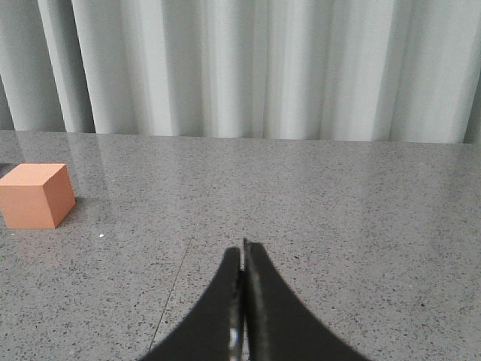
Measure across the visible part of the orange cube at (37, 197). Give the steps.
Physical size ≈ 8.2 cm
Endpoints: (37, 163), (37, 228)
Size in the image = 228 − 163 = 65 px
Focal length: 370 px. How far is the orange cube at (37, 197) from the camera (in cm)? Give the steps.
Depth = focal length × physical size / size in the image = 370 × 8.2 / 65 = 46.7 cm
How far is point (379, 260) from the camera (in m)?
0.400
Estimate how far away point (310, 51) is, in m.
0.653
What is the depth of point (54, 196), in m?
0.456
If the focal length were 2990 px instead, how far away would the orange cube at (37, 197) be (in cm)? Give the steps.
Depth = focal length × physical size / size in the image = 2990 × 8.2 / 65 = 377.2 cm
